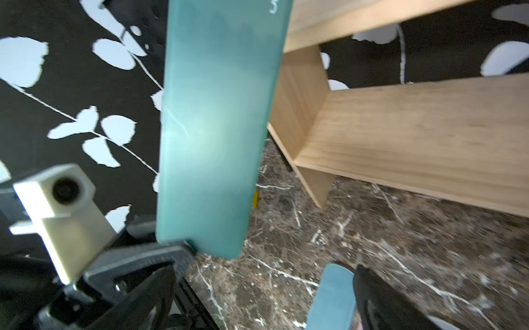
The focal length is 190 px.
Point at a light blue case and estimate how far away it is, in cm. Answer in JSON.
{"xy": [224, 36], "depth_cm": 10.6}
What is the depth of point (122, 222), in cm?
58.0
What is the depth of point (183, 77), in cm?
11.1
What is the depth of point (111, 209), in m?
0.56
